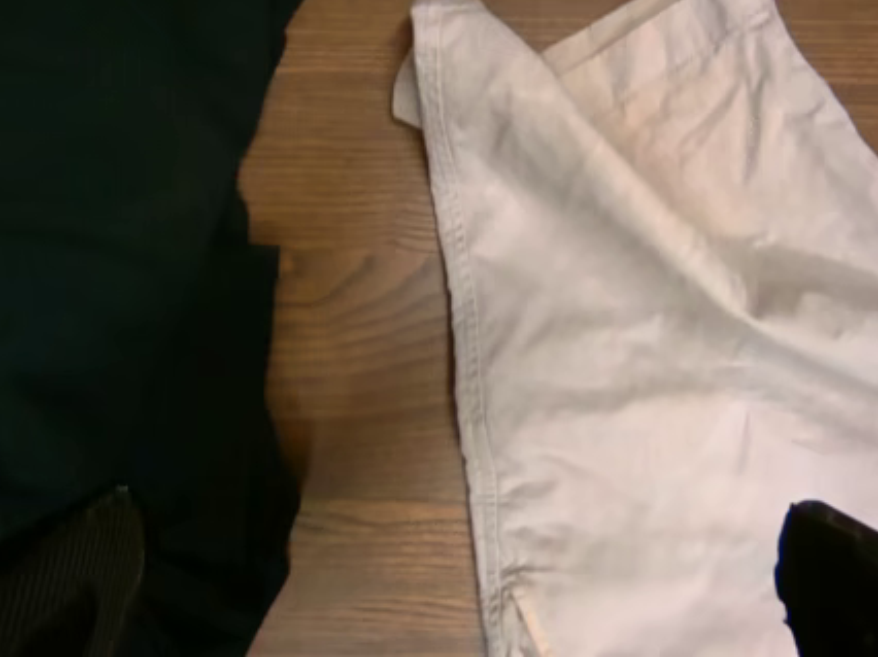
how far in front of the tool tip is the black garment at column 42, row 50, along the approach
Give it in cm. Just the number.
24.5

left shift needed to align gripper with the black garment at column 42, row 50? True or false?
True.

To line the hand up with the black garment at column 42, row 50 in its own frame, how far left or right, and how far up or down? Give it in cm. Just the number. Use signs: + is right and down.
-19.0, -3.8

